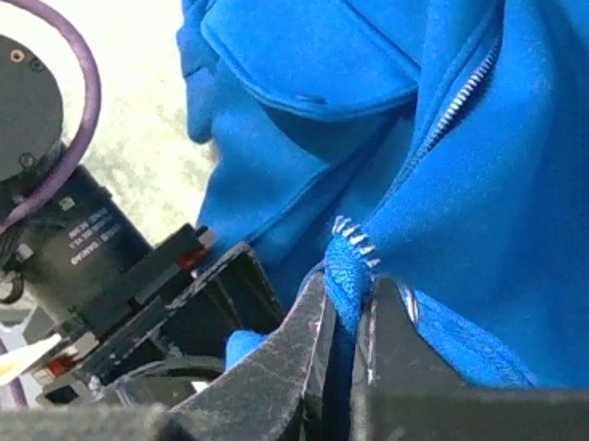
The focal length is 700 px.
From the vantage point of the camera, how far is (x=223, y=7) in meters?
0.388

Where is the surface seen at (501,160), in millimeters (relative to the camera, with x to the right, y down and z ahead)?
(76, -22, 248)

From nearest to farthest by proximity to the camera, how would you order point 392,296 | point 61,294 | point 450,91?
point 392,296 → point 450,91 → point 61,294

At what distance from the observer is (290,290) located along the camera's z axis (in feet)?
1.249

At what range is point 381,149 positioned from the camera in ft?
1.108

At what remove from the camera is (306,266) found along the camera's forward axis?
37.7 cm

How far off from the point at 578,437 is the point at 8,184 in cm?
27.3

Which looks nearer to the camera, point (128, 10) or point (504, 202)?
point (504, 202)

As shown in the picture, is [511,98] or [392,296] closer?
[392,296]

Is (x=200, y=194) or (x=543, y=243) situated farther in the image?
(x=200, y=194)

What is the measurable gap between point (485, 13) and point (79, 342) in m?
0.216

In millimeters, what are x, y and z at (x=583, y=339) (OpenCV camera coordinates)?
(112, 46, 257)

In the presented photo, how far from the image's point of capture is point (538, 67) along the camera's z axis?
0.250 metres

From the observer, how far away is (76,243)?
1.070ft

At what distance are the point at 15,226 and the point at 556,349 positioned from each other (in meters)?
0.234

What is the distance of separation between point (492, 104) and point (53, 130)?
0.164 m

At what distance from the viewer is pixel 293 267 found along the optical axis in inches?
14.81

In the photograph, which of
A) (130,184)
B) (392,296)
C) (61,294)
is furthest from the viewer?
(130,184)

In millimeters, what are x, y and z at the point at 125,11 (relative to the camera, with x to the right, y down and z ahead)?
(-133, -168, 575)

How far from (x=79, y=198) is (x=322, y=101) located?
120mm

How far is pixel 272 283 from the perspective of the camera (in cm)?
37.2

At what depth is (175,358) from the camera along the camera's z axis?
31.6 centimetres
